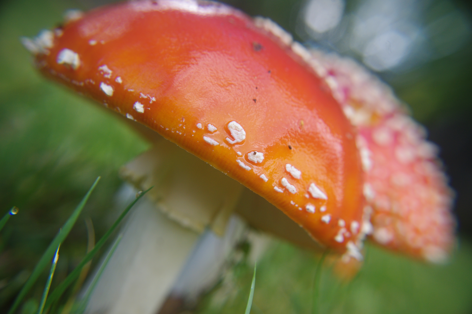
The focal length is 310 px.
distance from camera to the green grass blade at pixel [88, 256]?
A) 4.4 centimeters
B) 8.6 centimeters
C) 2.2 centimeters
B
